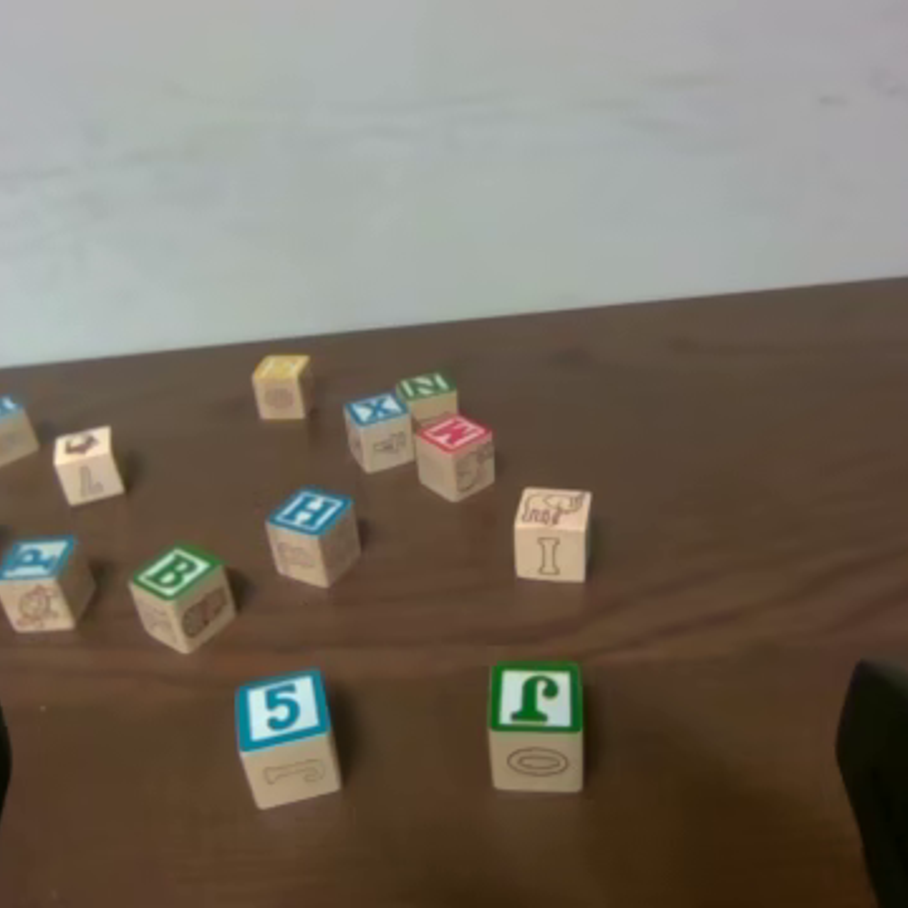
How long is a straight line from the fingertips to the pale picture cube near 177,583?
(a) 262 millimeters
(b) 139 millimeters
(a)
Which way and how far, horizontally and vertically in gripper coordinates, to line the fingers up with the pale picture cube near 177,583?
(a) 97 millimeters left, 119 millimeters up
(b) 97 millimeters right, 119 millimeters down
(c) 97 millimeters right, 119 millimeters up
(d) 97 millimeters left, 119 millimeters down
(d)
